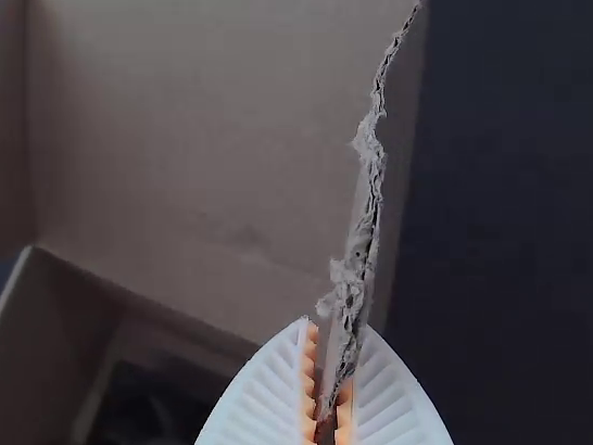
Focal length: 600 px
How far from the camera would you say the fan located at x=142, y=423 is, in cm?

Roughly 28.1cm from the viewpoint.

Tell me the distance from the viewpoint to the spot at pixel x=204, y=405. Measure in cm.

It's roughly 27.8cm from the lens.

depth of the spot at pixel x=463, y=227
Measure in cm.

29.9cm.

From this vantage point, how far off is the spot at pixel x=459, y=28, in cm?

It's 36.4cm away.

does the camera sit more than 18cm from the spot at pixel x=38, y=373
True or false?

true

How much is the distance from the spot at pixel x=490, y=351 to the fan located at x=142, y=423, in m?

The distance is about 0.176m.

